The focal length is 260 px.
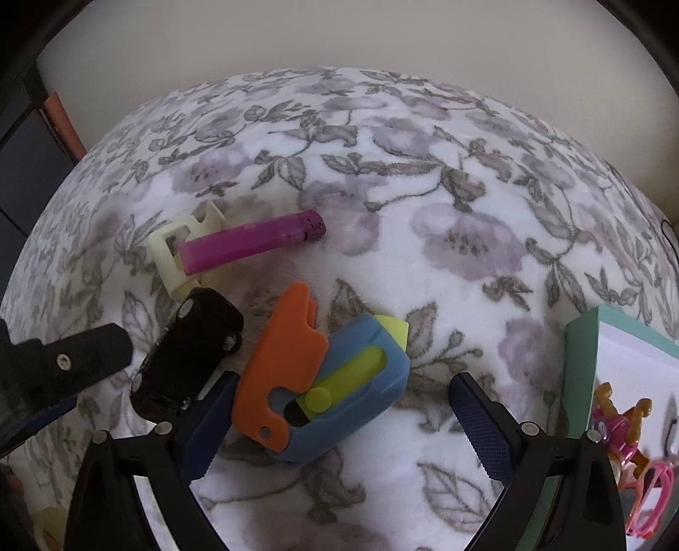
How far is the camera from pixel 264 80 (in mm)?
280

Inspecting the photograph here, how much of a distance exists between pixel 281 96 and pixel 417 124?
0.172m

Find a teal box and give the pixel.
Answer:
(590, 373)

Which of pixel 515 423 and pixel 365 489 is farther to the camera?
pixel 365 489

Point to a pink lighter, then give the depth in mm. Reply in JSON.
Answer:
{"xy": [251, 242], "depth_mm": 123}

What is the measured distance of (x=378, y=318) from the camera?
11.3cm

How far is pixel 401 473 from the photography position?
97 mm

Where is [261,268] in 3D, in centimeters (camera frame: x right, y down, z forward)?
(-4.6, -1.7, 14.1)

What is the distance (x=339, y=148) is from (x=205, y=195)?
0.363ft

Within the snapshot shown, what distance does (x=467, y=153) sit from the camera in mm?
176

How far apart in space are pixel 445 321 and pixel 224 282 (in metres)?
0.122

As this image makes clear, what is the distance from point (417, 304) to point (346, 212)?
0.071m

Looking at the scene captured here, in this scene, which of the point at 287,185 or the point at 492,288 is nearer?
the point at 492,288

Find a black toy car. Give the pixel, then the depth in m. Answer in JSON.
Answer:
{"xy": [191, 352], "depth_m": 0.100}

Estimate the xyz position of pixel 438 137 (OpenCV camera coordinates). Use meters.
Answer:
(0.083, -0.143, 0.187)

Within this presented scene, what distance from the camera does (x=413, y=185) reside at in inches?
6.33

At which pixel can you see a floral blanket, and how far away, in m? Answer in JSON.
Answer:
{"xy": [446, 237], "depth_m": 0.144}

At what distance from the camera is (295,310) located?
0.340 feet

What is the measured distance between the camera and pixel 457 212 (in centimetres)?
15.1

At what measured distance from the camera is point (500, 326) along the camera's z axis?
12.1 cm

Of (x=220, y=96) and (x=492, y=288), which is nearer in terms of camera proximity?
(x=492, y=288)
